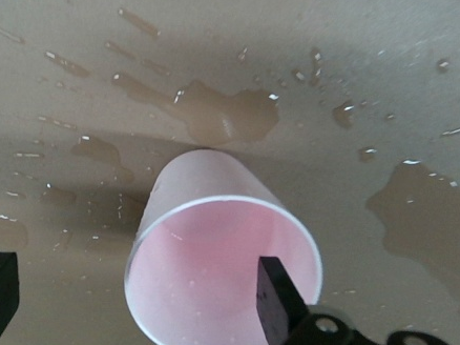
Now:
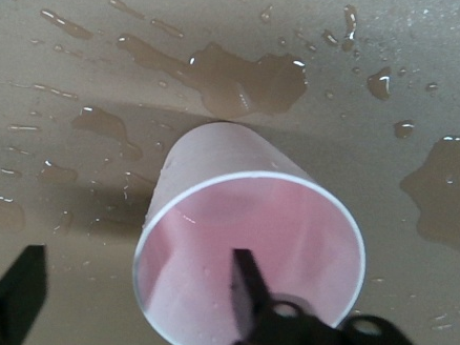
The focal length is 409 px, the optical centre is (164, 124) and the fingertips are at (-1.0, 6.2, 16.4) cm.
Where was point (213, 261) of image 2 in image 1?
[197, 274]
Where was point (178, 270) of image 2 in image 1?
[165, 282]
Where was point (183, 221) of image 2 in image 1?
[170, 238]
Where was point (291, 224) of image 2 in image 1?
[266, 240]
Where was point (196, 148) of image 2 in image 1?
[181, 174]
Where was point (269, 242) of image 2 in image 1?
[247, 257]
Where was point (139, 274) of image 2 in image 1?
[130, 285]
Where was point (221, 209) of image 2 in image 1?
[203, 228]
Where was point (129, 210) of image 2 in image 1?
[123, 229]
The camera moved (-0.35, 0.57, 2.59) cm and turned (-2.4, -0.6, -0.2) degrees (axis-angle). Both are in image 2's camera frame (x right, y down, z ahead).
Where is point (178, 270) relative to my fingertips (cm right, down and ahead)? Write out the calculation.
Match in image 1: (165, 282)
Lens distortion: small
Corrected for the turn = (165, 282) rotated by (2.4, 0.6, 0.2) degrees = (169, 263)
Disparity in x = 169 - 178 = -9 px, too small to triangulate
Depth by eye: about 17.5 cm
Right of the camera = (x - centre x) * depth / focal length = (178 - 164) * 17.5 / 409 = 0.6 cm
Down from the camera = (y - centre y) * depth / focal length = (270 - 124) * 17.5 / 409 = 6.2 cm
Offset = (right, down, depth) - fingertips = (0.6, 6.2, 17.5) - (-1.0, 6.2, 16.4) = (1.6, 0.0, 1.1) cm
If I closed now, would that point be between the fingertips? maybe
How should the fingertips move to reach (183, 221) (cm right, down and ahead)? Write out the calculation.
Match in image 1: (170, 238)
Lens distortion: small
Corrected for the turn = (170, 238) rotated by (2.4, 0.6, 0.2) degrees = (174, 220)
Disparity in x = 174 - 183 = -9 px, too small to triangulate
Depth by eye: about 21.6 cm
Right of the camera = (x - centre x) * depth / focal length = (183 - 164) * 21.6 / 409 = 1.0 cm
Down from the camera = (y - centre y) * depth / focal length = (221 - 124) * 21.6 / 409 = 5.1 cm
Offset = (right, down, depth) - fingertips = (1.0, 5.1, 21.6) - (-1.0, 6.2, 16.4) = (2.0, -1.1, 5.2) cm
If I closed now, would that point be between the fingertips? no
